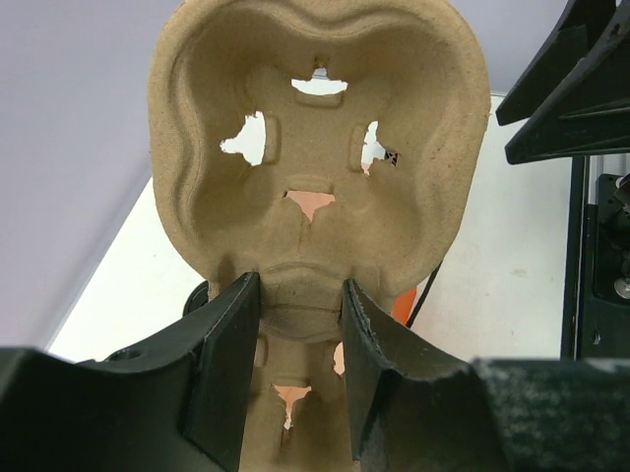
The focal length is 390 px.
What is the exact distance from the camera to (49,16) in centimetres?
50.2

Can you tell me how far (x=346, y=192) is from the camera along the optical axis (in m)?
0.17

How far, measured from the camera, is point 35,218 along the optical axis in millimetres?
551

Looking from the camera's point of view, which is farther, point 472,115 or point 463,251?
point 463,251

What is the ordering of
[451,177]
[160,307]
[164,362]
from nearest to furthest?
[164,362] < [451,177] < [160,307]

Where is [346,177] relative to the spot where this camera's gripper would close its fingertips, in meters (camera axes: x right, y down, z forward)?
(0.019, -0.044, 0.015)

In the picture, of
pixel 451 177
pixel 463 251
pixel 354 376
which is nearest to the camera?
pixel 354 376

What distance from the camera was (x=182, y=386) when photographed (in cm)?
6.4

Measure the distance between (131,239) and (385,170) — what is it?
623mm

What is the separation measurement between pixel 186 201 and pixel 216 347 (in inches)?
2.42

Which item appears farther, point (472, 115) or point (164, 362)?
point (472, 115)

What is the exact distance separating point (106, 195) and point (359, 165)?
2.050 feet

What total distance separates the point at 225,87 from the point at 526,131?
184mm

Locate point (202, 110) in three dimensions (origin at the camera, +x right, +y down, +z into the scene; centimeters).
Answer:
(-3.6, -4.2, 12.4)

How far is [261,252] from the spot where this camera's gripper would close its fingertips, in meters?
0.02

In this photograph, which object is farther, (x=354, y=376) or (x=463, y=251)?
(x=463, y=251)

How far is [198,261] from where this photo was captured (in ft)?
0.46

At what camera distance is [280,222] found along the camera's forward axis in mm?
158

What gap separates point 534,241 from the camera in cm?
54.9

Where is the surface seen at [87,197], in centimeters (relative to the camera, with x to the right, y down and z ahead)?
(-36.6, -7.0, 62.2)

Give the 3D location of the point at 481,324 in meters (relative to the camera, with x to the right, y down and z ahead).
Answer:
(0.223, 0.112, 0.508)

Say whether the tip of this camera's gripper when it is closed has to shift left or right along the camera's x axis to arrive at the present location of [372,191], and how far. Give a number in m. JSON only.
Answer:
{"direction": "right", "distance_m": 0.030}

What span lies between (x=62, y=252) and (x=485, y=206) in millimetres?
661

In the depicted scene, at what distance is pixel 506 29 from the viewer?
2.049 ft

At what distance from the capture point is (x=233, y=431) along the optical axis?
0.10m

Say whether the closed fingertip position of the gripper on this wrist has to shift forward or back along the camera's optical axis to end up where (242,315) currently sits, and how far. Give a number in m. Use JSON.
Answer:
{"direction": "back", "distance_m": 0.037}

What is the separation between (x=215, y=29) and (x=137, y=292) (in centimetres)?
58.5
